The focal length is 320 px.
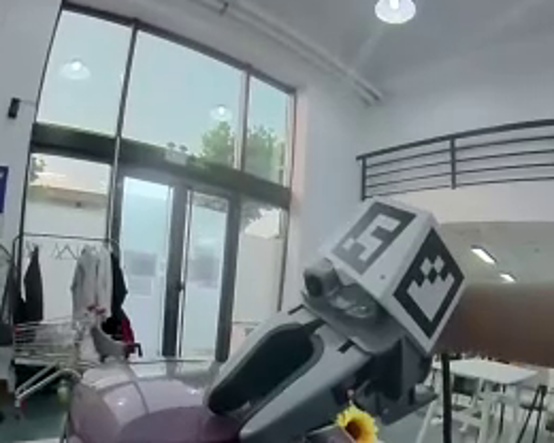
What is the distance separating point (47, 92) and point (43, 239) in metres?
1.665

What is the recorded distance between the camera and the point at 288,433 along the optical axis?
0.562ft

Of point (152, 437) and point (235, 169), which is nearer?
point (152, 437)

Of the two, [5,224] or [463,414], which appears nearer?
[463,414]

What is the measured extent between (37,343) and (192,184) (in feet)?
8.691

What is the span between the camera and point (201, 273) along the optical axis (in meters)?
4.069

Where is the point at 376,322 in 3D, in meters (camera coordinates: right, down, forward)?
(0.065, 0.061, 0.201)

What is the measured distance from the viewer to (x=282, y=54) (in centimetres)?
528.0

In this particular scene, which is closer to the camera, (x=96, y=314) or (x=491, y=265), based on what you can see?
(x=96, y=314)

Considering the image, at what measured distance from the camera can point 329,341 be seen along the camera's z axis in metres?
0.209

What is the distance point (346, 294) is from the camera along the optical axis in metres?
0.227

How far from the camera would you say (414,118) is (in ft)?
18.085

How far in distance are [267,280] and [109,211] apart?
247.4 centimetres

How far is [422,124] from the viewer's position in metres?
5.373

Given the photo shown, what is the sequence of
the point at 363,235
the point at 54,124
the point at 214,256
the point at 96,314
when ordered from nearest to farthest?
the point at 363,235, the point at 96,314, the point at 54,124, the point at 214,256

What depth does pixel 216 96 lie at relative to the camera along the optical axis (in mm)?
4703

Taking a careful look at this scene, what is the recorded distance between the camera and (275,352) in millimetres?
236

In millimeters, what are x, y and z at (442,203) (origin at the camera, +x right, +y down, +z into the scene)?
(2386, -366, 4797)

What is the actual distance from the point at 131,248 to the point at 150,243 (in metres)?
0.245

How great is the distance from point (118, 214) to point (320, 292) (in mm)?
3644

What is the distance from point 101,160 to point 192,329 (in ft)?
7.567

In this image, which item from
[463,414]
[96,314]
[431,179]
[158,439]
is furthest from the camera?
[431,179]

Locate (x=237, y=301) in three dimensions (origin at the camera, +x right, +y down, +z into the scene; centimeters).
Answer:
(-53.7, 109.0, 440.2)
